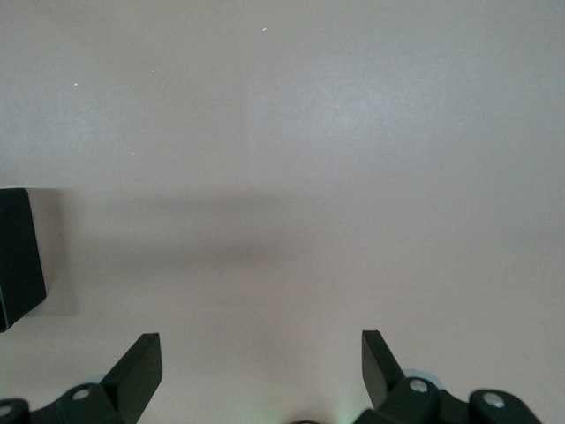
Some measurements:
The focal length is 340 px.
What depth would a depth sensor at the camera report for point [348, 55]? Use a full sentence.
The distance from the camera to point [348, 55] is 555 millimeters.
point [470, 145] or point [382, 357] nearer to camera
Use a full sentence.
Of point [470, 145] and point [382, 357], the camera is closer to point [382, 357].
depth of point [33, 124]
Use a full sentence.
Point [33, 124] sits 604 millimeters from the camera.
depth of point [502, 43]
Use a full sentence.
In camera coordinates, point [502, 43] has a depth of 539 millimeters.
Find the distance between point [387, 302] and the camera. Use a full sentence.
In this image, the depth of point [387, 302] is roughly 635 millimeters.
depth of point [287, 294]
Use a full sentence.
The depth of point [287, 294] is 643 millimeters.
